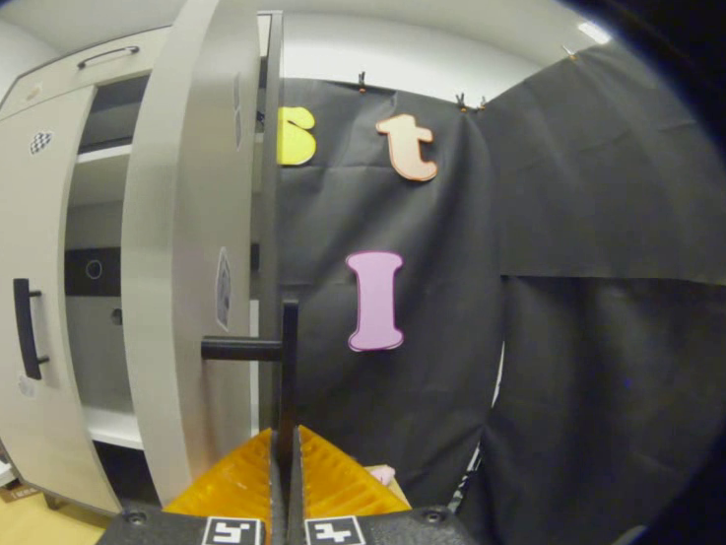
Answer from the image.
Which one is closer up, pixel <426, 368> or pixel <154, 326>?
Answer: Pixel <154, 326>
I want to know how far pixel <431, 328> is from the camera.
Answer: 30.4 cm
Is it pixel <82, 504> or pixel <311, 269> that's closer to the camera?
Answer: Pixel <82, 504>
